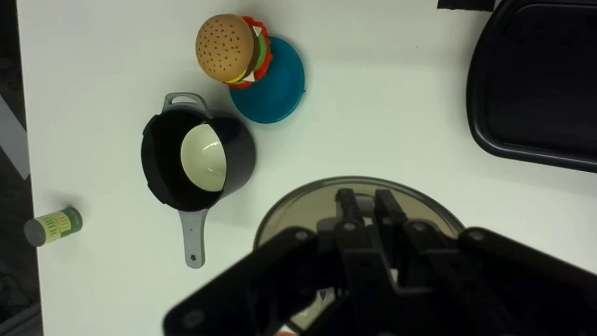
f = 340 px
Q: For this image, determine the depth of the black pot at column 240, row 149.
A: 15.6in
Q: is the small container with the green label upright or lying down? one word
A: Lying
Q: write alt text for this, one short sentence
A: Robot gripper above a white tabletop with toy food and cookware.
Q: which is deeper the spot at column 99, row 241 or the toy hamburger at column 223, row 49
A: the spot at column 99, row 241
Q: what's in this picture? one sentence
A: A black gripper over a white table with a toy burger, a blue plate, a black pot, a small green-labelled container, a black tray and a round lid-like object partly hidden by the gripper.
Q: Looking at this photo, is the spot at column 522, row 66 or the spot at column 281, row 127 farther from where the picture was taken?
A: the spot at column 281, row 127
